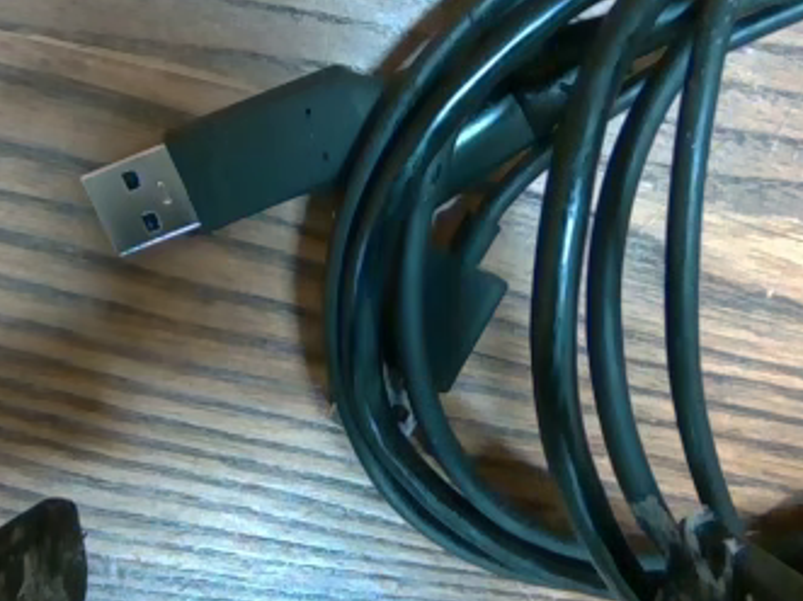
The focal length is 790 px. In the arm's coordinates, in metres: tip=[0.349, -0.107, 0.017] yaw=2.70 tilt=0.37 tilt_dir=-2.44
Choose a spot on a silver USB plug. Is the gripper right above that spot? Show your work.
Silver USB plug: pixel (137, 192)
Spot straight below the gripper: (351, 472)
Offset right in the image ~ -0.030 m
Offset up in the image ~ 0.042 m
Image right, in the arm's axes = (cos(yaw), sin(yaw)) = (cos(2.70), sin(2.70)) = (-0.904, 0.427)
Image up, in the arm's axes = (-sin(yaw), cos(yaw)) = (-0.427, -0.904)
Move = offset right * image right + offset up * image up = -0.030 * (-0.904, 0.427) + 0.042 * (-0.427, -0.904) = (0.009, -0.051) m
New position = tip + move = (0.349, -0.107) + (0.009, -0.051) = (0.358, -0.158) m
Distance to move = sqrt(0.009**2 + (-0.051)**2) = 0.052 m
Lined up (within 0.02 m)? 0.052 >= 0.02, so no
